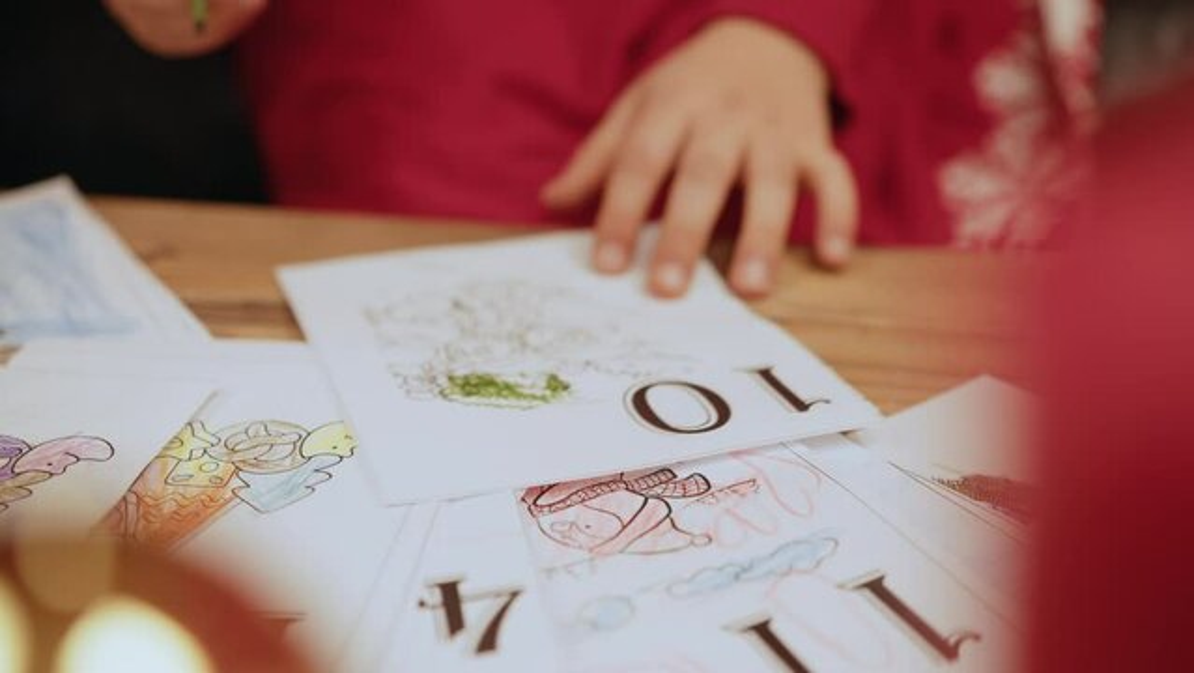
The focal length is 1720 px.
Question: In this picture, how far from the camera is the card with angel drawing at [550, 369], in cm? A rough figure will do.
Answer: ~51 cm

